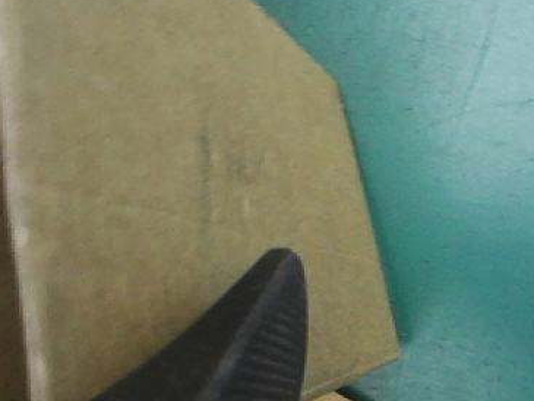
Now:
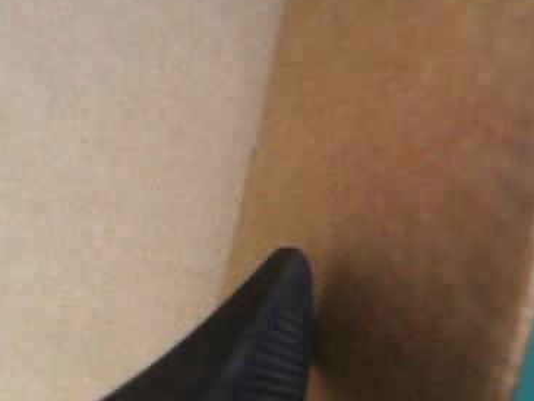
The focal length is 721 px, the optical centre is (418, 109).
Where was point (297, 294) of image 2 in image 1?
on the gripper
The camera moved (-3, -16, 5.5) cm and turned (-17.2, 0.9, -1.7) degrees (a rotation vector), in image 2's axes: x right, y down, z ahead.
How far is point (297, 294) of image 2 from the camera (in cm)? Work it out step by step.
In image 1: it moves with the camera, so can't triangulate
Depth by eye ≈ 10.8 cm
